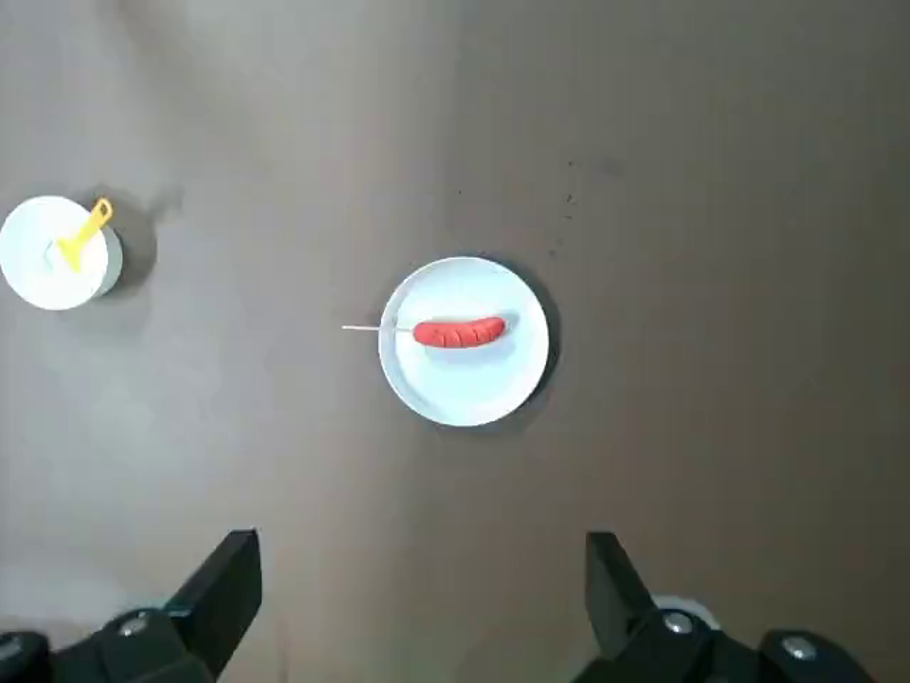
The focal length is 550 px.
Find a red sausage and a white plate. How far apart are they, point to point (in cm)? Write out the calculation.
Red sausage: at (444, 335), depth ≈ 58.4 cm
White plate: at (459, 387), depth ≈ 61.7 cm
Offset in the image plane ≈ 6.1 cm
Depth offset = 61.7 − 58.4 = 3.3 cm
Distance = √(offset in the image plane² + depth offset²) = √(6.1² + 3.3²) = 6.9 cm
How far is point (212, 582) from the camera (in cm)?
11.2
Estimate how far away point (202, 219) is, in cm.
61.4
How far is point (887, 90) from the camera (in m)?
0.570
